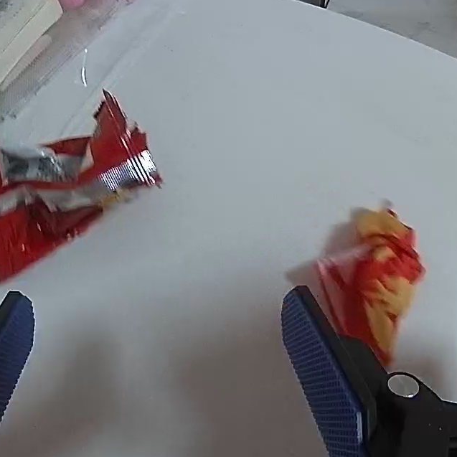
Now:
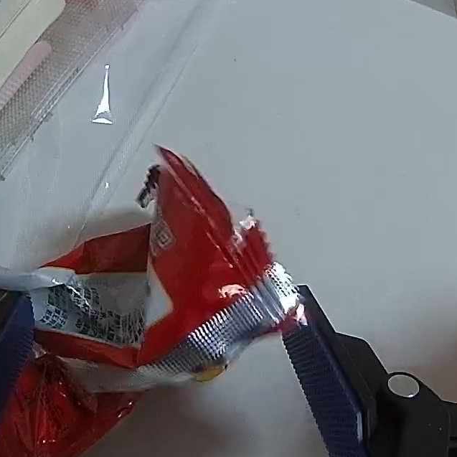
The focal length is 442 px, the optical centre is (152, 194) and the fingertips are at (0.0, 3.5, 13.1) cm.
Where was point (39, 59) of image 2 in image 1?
[43, 46]
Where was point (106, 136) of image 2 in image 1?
[80, 93]
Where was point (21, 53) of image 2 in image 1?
[32, 41]
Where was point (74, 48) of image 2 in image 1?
[67, 40]
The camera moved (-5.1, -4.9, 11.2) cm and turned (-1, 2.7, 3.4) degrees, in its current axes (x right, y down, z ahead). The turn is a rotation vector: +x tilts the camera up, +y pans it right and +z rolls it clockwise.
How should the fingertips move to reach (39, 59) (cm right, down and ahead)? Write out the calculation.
Same point in image 1: (43, 46)
Lens distortion: too large to triangulate
Depth by eye ≈ 20.5 cm
Right of the camera ≈ -5.6 cm
Down from the camera ≈ -6.6 cm
From the fingertips = (right, down, depth) - fingertips = (-5.6, -6.6, 20.5) - (0.0, 3.5, 13.1) = (-5.6, -10.1, 7.4) cm
Between the fingers? no
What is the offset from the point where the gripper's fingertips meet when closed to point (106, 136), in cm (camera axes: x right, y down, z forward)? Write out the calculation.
Same point in image 1: (80, 93)
Lens distortion: small
Corrected for the turn = (80, 93) rotated by (1, -2.7, -3.4) degrees = (52, 89)
Disparity in x = 52 - 106 = -54 px
Pixels from centre = 52 - 152 = -100 px
Depth = (focal length * move right - pixels from centre * move ahead) / disparity = (442 * (-5.1) - (-100) * 11.2) / (-54) = (-2254.2 - (-1120)) / (-54) = -1134.2 / (-54) = 21.0 cm
Right of the camera = (x - centre x) * depth / focal length = (106 - 152) * 21.0 / 442 = -2.2 cm
Down from the camera = (y - centre y) * depth / focal length = (136 - 194) * 21.0 / 442 = -2.8 cm
From the fingertips = (right, down, depth) - fingertips = (-2.2, -2.8, 21.0) - (0.0, 3.5, 13.1) = (-2.2, -6.3, 7.9) cm
Between the fingers? no
